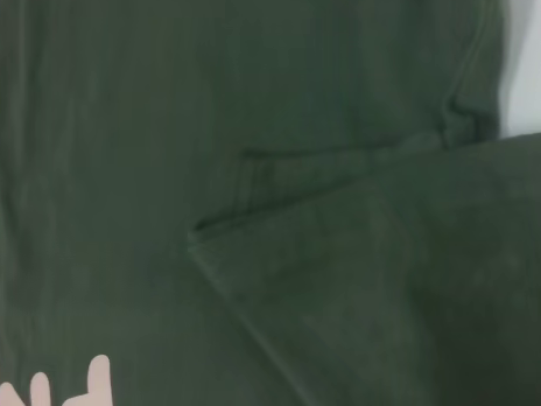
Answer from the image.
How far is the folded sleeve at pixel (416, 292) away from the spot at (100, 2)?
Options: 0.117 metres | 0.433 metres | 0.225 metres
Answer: 0.225 metres
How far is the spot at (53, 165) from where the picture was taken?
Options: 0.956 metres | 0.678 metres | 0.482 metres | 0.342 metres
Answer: 0.342 metres
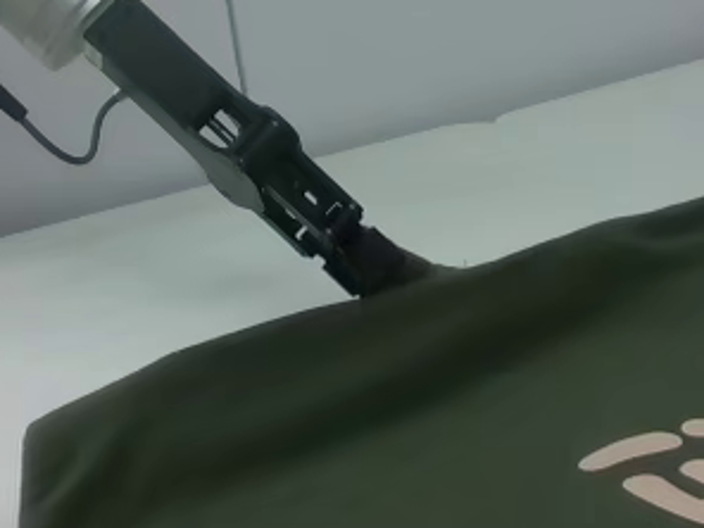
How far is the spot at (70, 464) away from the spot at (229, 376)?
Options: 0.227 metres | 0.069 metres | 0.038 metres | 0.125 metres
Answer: 0.069 metres
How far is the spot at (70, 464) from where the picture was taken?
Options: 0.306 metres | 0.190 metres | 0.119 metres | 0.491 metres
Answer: 0.491 metres
